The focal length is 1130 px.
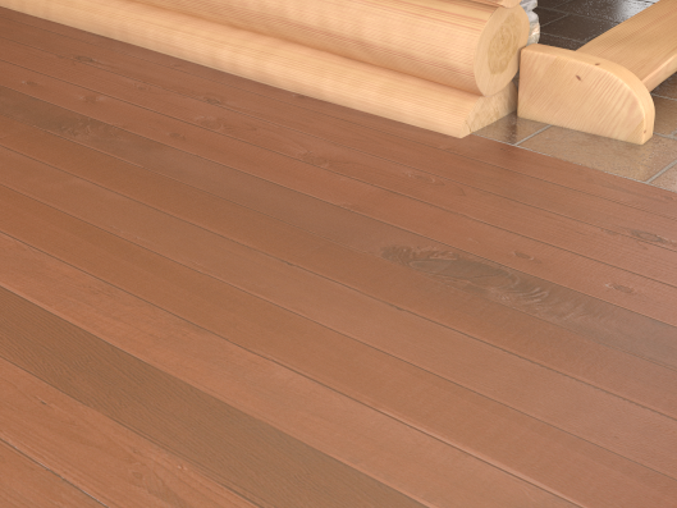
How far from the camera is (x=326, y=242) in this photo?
11.1 feet

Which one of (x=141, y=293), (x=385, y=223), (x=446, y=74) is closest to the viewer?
(x=141, y=293)

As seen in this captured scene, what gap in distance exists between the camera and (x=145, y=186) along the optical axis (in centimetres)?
374

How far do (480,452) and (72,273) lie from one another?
1339 mm

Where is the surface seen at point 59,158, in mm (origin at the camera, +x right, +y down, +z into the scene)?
(-956, -332, 3954)

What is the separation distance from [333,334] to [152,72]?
2.20 m

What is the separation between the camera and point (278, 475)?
244 centimetres

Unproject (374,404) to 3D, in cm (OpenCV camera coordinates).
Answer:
(8, 35, 265)

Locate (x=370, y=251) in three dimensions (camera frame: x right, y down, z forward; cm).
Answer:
(9, -1, 331)

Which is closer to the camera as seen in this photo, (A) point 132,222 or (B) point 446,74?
(A) point 132,222

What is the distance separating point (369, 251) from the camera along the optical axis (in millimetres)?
3315

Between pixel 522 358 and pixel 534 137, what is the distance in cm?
146

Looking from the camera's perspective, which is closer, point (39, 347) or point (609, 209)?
point (39, 347)

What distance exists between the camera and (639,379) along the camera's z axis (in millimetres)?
2716

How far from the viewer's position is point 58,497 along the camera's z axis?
2.40 m

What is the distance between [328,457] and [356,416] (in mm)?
156

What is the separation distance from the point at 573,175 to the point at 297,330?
4.26 ft

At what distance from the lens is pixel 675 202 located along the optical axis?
3.57m

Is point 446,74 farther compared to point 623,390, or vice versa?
point 446,74

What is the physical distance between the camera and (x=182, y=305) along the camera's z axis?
10.1ft

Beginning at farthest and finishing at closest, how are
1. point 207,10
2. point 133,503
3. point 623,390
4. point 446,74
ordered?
point 207,10
point 446,74
point 623,390
point 133,503

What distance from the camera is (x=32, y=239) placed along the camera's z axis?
3413 mm

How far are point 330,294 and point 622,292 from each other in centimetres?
80
